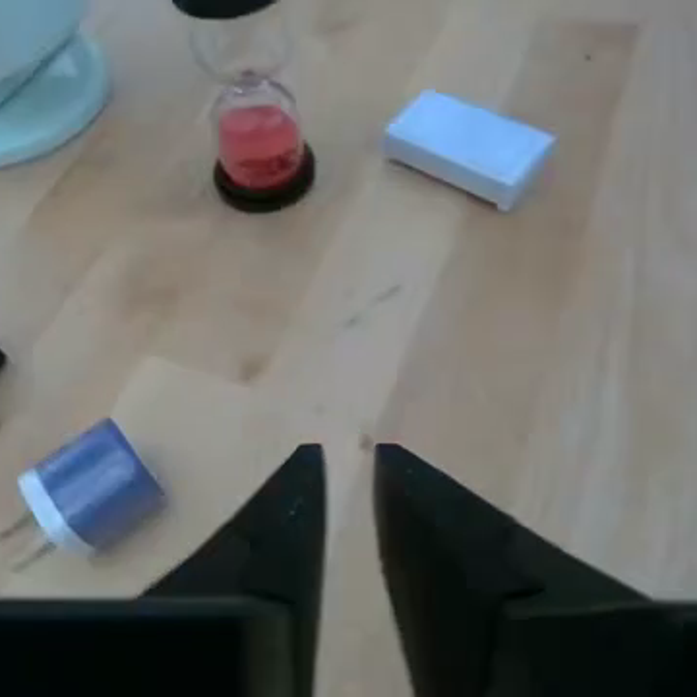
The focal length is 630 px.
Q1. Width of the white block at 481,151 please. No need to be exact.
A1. about 4 cm

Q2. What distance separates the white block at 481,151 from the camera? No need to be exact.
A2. about 25 cm

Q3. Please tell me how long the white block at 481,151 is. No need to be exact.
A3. about 6 cm

